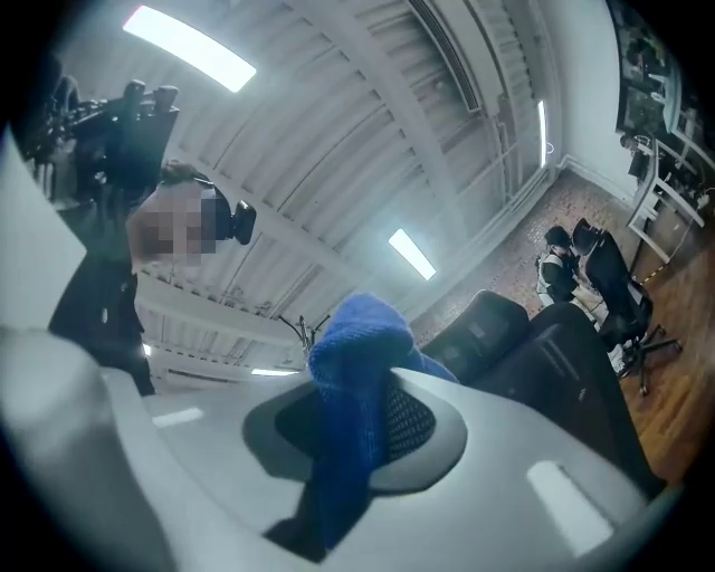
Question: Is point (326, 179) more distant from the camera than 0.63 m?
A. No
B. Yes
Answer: B. Yes

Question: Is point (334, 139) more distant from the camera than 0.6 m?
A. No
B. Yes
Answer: B. Yes

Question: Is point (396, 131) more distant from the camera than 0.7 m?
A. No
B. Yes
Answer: B. Yes

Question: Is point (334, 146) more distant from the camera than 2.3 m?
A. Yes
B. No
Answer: B. No

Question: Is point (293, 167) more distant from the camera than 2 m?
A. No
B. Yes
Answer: A. No

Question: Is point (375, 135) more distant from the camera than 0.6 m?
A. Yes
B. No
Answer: A. Yes

